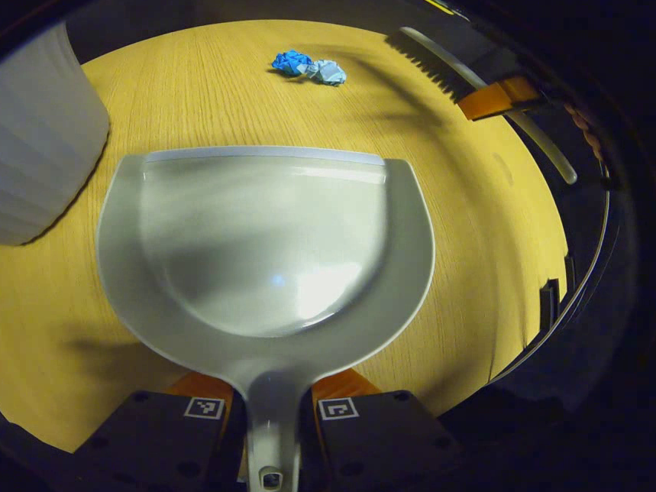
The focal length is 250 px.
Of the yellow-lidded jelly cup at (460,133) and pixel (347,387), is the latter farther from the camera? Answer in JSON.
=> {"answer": null}
Give the pixel coordinates of a pale grey plastic dustpan. Answer in JSON.
=> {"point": [266, 241]}
